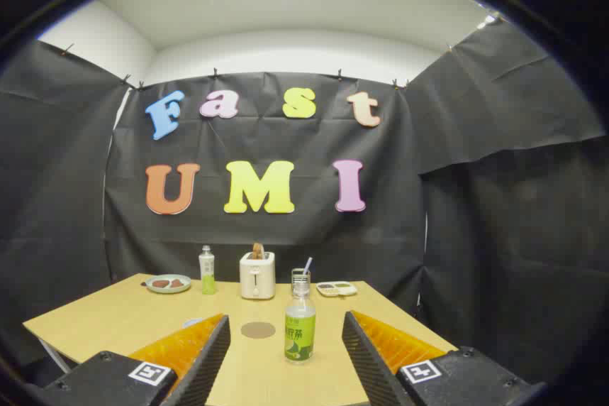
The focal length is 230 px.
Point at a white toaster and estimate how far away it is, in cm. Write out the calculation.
Pixel: (257, 275)
Opposite edges: (239, 275), (275, 275)
Apparent size = 275 - 239 = 36 px
Actual size ≈ 12.7 cm
Distance from the camera = focal length * actual size / apparent size = 230 * 12.7 / 36 = 81.1 cm
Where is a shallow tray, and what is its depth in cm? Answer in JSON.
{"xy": [336, 289], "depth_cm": 85.4}
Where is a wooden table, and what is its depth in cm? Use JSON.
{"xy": [125, 314], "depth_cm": 50.8}
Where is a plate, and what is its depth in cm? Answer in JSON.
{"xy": [168, 283], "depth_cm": 85.4}
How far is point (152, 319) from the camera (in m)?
0.517
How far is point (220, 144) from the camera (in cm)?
111.8
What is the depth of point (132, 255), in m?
1.043
